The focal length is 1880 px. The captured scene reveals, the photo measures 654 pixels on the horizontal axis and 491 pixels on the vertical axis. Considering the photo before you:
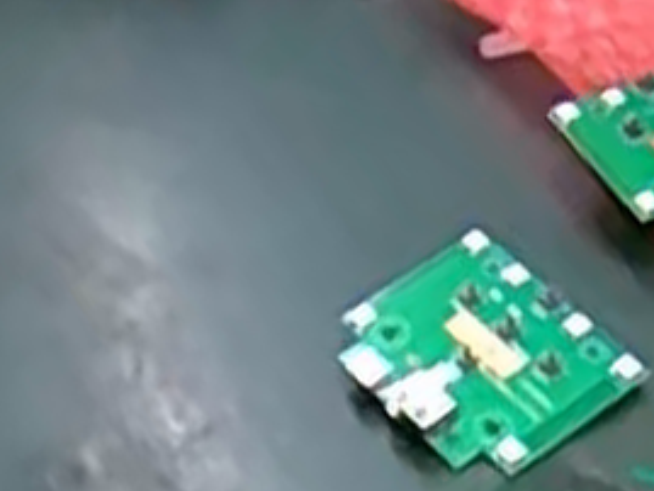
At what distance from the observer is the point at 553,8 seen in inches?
21.14

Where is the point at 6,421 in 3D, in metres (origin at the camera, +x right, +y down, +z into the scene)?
(-0.075, 0.041, 0.441)

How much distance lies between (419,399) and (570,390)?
35mm

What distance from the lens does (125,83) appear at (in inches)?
22.88

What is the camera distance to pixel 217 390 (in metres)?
0.451

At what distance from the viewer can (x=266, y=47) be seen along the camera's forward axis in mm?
579

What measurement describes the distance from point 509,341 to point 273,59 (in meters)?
0.161

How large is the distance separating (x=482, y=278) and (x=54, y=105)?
175 mm

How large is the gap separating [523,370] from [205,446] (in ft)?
0.249

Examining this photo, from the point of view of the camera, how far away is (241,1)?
59.6 cm

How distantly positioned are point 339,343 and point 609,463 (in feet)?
0.226

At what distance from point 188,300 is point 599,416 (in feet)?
0.366

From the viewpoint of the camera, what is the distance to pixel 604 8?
0.541 metres

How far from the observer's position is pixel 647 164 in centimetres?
48.2

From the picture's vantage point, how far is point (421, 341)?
1.460 ft

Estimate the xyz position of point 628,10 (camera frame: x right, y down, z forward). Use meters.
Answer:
(0.088, -0.068, 0.545)

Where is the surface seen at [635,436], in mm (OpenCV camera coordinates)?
(70, 43, 431)

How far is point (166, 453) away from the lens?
436mm
